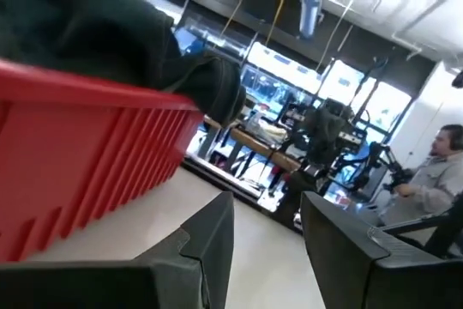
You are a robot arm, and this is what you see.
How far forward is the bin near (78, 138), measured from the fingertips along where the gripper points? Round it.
Around 15 cm.
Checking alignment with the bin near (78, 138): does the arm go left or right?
Left.
